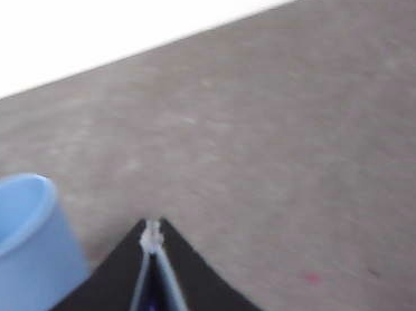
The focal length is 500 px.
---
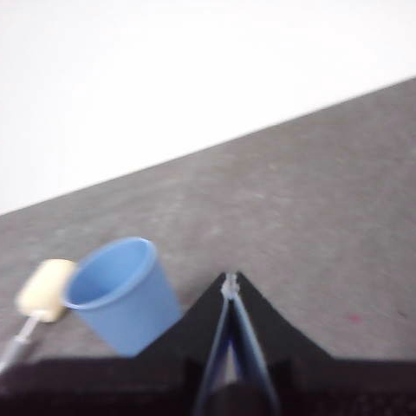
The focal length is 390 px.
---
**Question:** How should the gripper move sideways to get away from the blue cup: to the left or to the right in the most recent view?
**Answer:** Right.

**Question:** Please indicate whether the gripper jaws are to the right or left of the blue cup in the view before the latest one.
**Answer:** Right.

